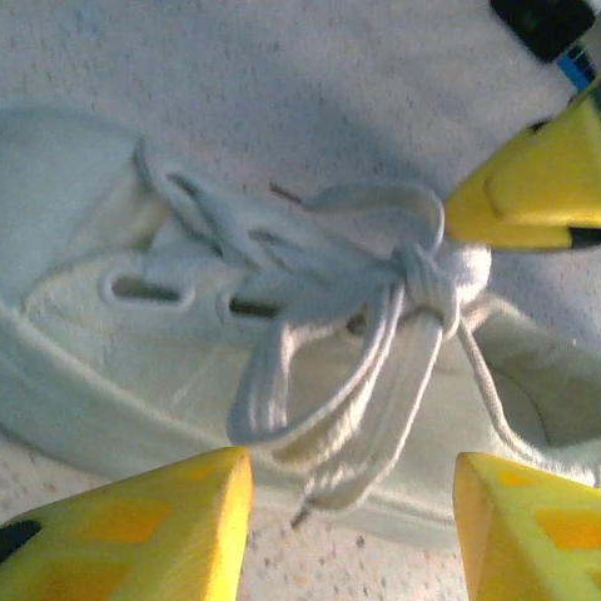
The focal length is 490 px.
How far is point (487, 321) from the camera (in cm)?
15.7
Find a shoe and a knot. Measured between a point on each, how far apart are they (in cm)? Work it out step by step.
Shoe: at (147, 318), depth ≈ 12.8 cm
Knot: at (430, 287), depth ≈ 11.6 cm
Difference in the image plane ≈ 7.3 cm
Depth difference = 12.8 - 11.6 = 1.2 cm
Distance = √(difference in the image plane² + depth difference²) = √(7.3² + 1.2²) = 7.4 cm
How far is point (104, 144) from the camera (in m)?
0.142
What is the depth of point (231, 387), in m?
0.129
